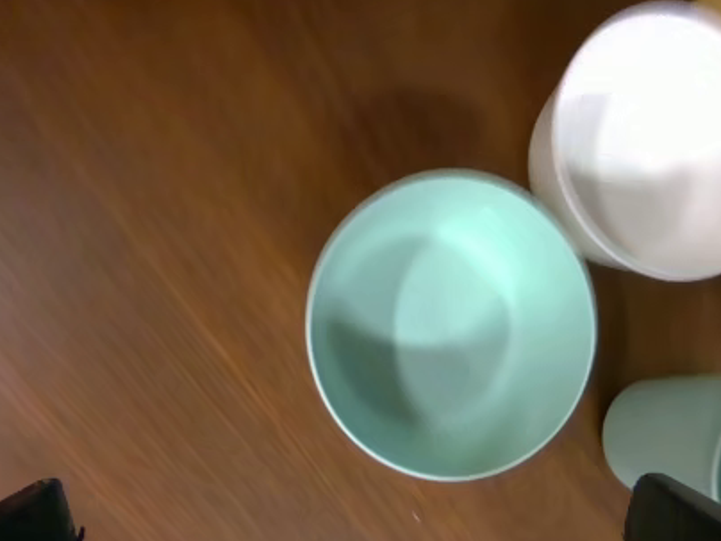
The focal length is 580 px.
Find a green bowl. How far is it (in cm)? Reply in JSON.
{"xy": [452, 325], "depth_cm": 26.9}
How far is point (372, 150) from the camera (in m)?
0.266
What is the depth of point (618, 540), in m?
0.280
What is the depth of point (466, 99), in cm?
27.5
